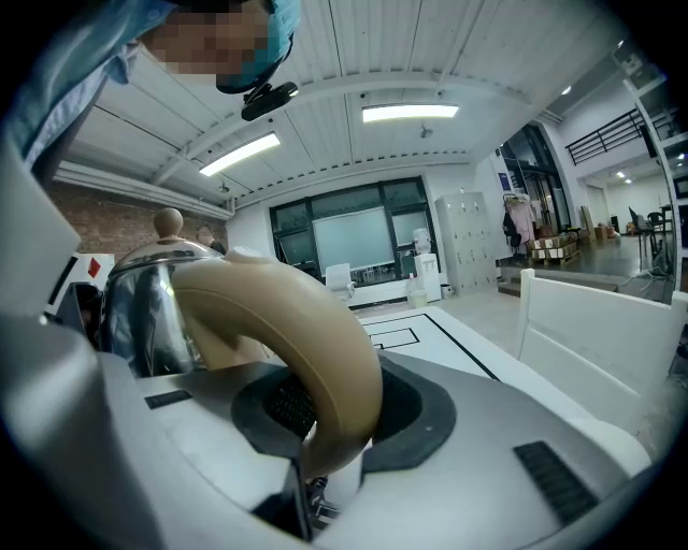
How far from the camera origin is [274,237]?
11.643 ft

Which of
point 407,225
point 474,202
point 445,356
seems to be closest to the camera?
point 445,356

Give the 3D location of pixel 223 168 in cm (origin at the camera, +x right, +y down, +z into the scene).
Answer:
(-158.3, -135.7, 162.4)

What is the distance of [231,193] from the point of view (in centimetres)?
291.3

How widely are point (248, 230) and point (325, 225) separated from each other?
1.754 m

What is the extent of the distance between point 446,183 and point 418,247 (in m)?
1.677

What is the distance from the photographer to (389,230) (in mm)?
3338

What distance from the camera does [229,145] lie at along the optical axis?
5.434ft

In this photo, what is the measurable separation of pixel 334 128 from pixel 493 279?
146.13 inches

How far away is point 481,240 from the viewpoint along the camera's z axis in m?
2.424

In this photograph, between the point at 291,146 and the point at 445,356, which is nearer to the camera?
the point at 445,356

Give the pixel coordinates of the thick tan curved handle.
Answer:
(317,345)

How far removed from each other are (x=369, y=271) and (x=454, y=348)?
328.6cm

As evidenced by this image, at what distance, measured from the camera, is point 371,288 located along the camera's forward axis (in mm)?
3291

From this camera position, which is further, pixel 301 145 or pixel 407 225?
pixel 407 225

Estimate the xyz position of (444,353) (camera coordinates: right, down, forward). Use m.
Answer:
(0.154, 0.127, 0.217)

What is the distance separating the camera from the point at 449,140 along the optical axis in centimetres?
223.9

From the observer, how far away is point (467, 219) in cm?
242.6
